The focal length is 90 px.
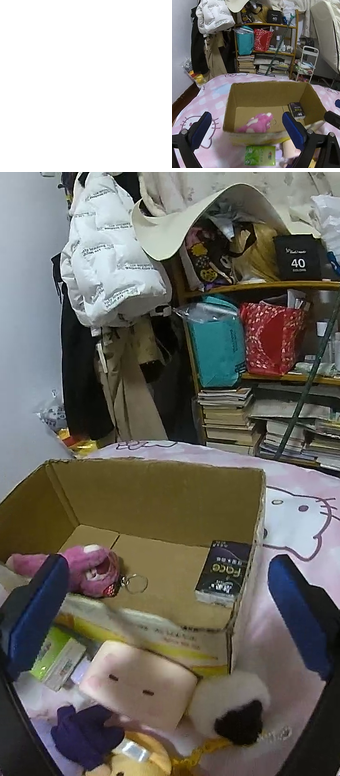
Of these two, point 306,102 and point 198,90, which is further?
point 198,90

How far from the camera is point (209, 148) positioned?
7.14 inches

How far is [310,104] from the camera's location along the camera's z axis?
0.25 m

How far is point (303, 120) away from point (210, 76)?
41.93 inches

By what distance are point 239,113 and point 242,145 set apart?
0.11 metres

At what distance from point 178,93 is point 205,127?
3.764 ft

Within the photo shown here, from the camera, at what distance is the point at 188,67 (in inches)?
31.15

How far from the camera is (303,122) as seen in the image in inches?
10.35

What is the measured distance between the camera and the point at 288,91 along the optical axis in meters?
0.28

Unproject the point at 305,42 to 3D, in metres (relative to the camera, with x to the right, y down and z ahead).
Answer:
(0.514, -0.421, 0.763)

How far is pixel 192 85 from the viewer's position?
40.04 inches

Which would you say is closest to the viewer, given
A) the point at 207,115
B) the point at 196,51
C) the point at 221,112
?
the point at 207,115

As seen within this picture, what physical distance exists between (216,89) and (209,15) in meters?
0.60

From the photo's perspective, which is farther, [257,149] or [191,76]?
[191,76]

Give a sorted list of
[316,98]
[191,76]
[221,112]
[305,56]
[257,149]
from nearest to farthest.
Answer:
[257,149], [316,98], [221,112], [191,76], [305,56]

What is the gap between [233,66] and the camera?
113.7cm

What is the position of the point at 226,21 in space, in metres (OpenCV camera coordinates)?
(-0.215, -0.493, 0.551)

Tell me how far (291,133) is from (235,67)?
1.12 meters

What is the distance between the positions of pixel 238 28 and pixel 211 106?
2.745ft

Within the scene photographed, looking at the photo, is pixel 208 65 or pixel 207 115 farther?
pixel 208 65

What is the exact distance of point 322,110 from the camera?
18.6cm

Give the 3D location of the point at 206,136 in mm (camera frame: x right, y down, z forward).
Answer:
(-146, 161, 212)

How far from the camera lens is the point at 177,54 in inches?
27.23
